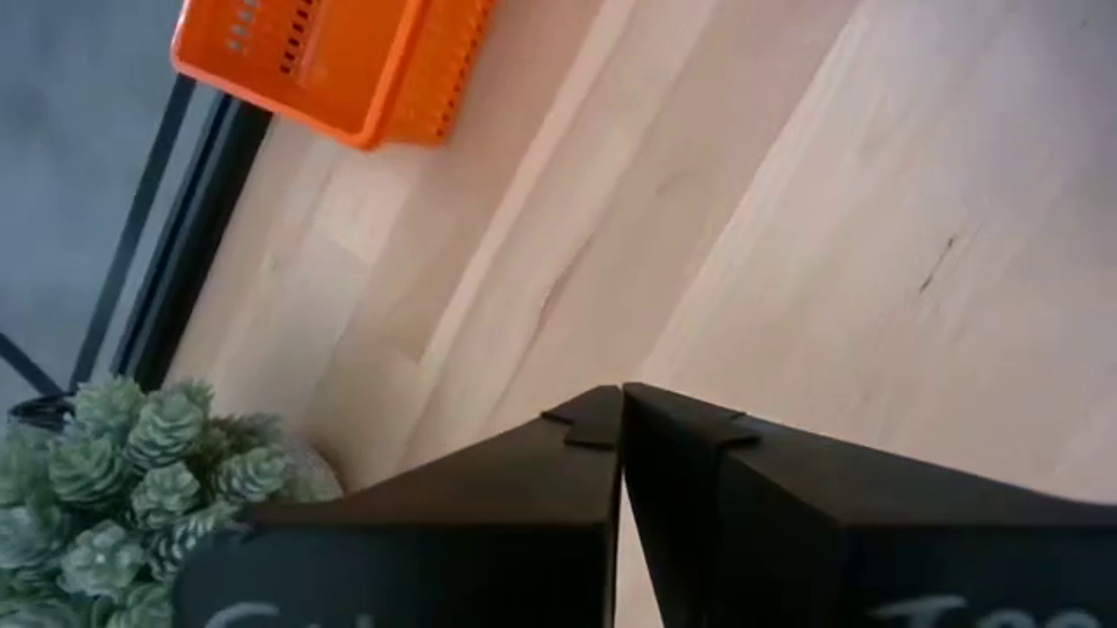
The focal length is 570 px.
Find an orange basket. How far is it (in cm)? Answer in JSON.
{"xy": [355, 67], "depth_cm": 26.8}
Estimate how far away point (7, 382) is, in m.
1.57
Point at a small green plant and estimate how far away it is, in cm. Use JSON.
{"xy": [126, 485], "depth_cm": 18.8}
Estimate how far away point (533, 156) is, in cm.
24.6
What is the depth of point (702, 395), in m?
0.23
